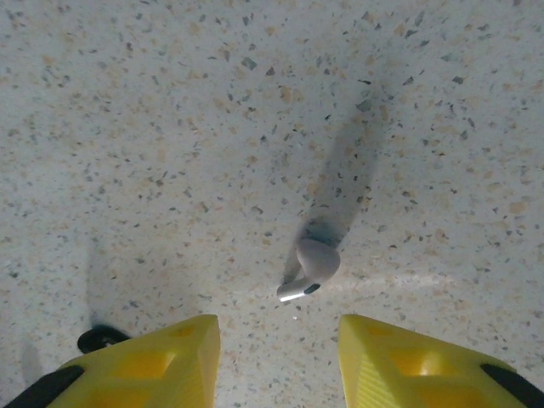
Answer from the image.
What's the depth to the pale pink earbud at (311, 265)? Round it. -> 0.12 m from the camera.
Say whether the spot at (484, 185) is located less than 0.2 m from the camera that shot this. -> yes
